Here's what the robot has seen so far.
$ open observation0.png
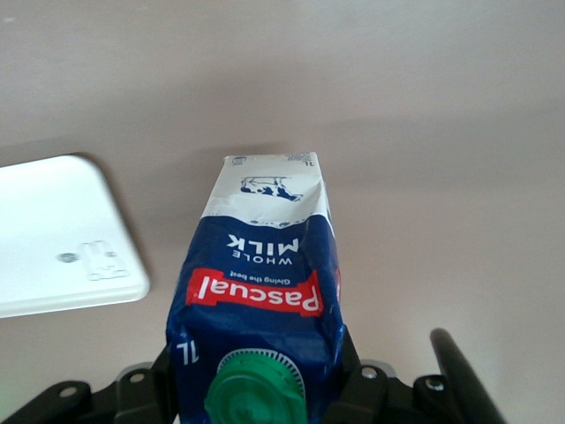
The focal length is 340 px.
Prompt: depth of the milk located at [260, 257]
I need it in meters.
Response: 0.156 metres

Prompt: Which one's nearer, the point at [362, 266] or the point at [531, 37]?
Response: the point at [531, 37]

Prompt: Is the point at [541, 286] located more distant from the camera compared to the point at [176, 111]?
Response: yes

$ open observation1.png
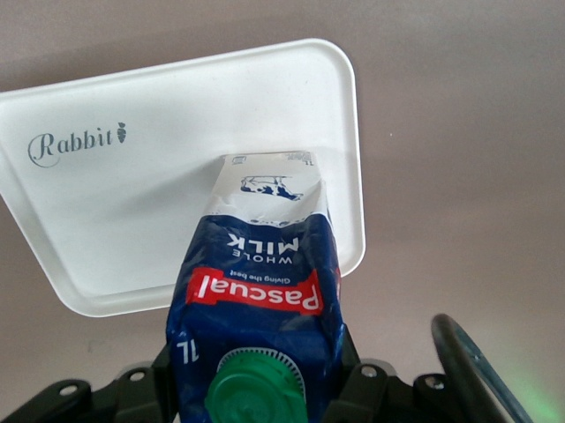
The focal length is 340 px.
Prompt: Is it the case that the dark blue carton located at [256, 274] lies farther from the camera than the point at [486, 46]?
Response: no

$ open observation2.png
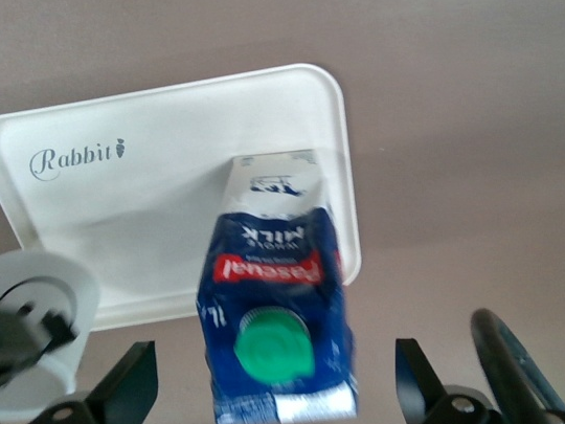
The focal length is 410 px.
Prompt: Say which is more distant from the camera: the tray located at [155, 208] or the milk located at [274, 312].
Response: the tray

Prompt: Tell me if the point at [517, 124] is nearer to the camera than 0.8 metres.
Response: yes

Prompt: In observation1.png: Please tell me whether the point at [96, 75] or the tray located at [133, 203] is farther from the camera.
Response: the tray located at [133, 203]

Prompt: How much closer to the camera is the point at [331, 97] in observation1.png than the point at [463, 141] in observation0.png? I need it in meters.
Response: 0.097 metres

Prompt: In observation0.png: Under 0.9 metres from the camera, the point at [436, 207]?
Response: yes

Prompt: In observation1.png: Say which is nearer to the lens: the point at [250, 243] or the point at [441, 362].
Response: the point at [441, 362]

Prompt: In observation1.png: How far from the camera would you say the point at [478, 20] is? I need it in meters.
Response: 0.264 metres

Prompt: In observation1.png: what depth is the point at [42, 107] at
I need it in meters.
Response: 0.272 metres

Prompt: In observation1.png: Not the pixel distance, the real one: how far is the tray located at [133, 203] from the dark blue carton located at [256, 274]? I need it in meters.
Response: 0.213 metres

